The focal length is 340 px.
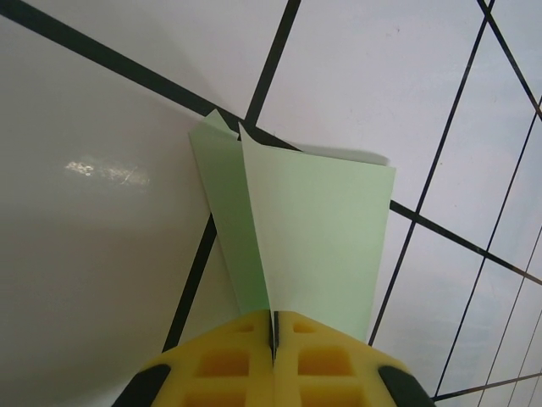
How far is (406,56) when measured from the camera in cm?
12.6

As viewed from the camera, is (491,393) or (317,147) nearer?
(317,147)

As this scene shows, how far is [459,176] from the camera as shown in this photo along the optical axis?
0.562 ft

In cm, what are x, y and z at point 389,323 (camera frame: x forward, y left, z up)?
(16.1, -5.8, -5.7)

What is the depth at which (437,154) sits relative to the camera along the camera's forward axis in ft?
0.506

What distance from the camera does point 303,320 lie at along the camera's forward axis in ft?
0.274

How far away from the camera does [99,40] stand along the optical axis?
0.067 meters

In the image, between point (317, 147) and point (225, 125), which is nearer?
point (225, 125)

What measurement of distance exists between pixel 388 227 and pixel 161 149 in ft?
0.334

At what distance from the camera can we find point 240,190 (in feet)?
0.303

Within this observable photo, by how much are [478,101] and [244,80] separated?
0.138 meters

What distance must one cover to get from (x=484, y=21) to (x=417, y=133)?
68mm

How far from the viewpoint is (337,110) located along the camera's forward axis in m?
0.111

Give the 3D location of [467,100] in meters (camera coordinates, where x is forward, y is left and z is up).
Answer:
(0.160, -0.096, 0.051)

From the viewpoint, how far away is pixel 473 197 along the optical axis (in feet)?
0.614

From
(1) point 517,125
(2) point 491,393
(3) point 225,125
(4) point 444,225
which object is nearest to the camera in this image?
(3) point 225,125
